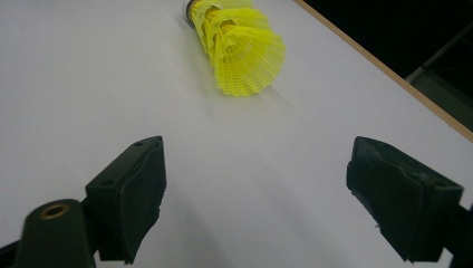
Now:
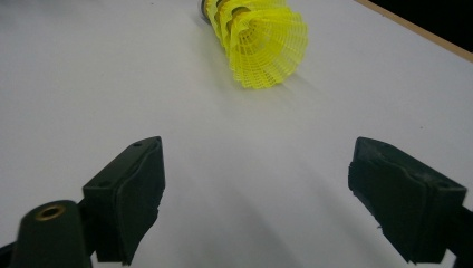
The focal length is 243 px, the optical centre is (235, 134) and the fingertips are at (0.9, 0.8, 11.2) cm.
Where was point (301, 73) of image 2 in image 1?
[275, 85]
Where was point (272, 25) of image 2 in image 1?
[254, 40]
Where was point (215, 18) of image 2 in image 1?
[202, 26]
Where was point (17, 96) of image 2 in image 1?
out of view
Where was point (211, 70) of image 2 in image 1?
[194, 75]
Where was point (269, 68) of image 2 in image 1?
[247, 78]
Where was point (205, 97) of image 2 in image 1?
[189, 100]
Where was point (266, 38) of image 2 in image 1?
[246, 50]
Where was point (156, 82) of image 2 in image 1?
[142, 80]
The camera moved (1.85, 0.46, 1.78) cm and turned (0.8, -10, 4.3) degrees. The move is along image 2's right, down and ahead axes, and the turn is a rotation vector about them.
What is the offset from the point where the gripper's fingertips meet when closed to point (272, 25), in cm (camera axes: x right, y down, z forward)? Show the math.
Same point in image 1: (254, 40)
Lens distortion: small
With the camera's turn undone = (254, 40) rotated by (-0.8, 10, -4.3) degrees = (290, 39)
Shift in x = 290 − 272 = 18 px
Pixels from centre = 290 − 235 = 55 px
Depth = (focal length × move right − pixels from centre × move ahead) / shift = (243 × 1.85 − 55 × 1.78) / 18 = (449.55 − 97.9) / 18 = 351.65 / 18 = 19.5 cm
Right of the camera = (x − centre x) × depth / focal length = (272 − 235) × 19.5 / 243 = 3.0 cm
Down from the camera = (y − centre y) × depth / focal length = (25 − 134) × 19.5 / 243 = -8.7 cm
From the fingertips = (right, down, depth) − fingertips = (3.0, -8.7, 19.5) − (0.9, 0.8, 11.2) = (2.1, -9.5, 8.3) cm
Between the fingers? no
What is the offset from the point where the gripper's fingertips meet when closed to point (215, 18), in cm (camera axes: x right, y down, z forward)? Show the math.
Same point in image 1: (202, 26)
Lens distortion: small
With the camera's turn undone = (202, 26) rotated by (-0.8, 10, -4.3) degrees = (237, 32)
Shift in x = 237 − 215 = 22 px
Pixels from centre = 237 − 235 = 2 px
Depth = (focal length × move right − pixels from centre × move ahead) / shift = (243 × 1.85 − 2 × 1.78) / 22 = (449.55 − 3.56) / 22 = 445.99 / 22 = 20.3 cm
Right of the camera = (x − centre x) × depth / focal length = (215 − 235) × 20.3 / 243 = -1.7 cm
Down from the camera = (y − centre y) × depth / focal length = (18 − 134) × 20.3 / 243 = -9.7 cm
From the fingertips = (right, down, depth) − fingertips = (-1.7, -9.7, 20.3) − (0.9, 0.8, 11.2) = (-2.6, -10.5, 9.1) cm
Between the fingers? no
